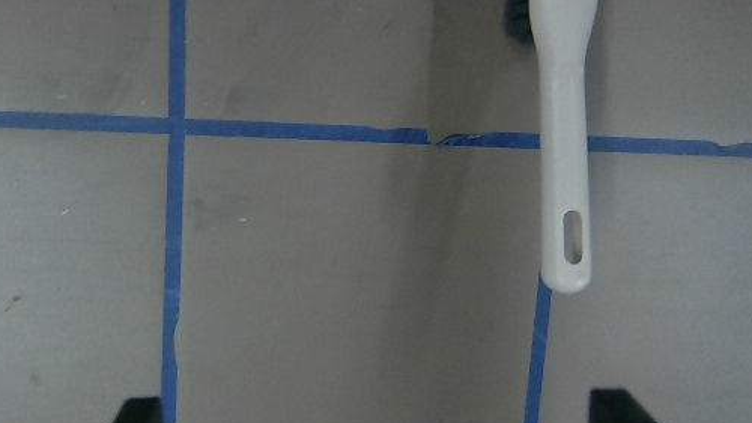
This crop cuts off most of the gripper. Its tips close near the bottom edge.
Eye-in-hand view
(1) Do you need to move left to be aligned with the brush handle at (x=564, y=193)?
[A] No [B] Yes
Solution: A
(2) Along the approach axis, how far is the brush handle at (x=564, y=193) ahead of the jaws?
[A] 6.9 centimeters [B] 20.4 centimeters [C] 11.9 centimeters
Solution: B
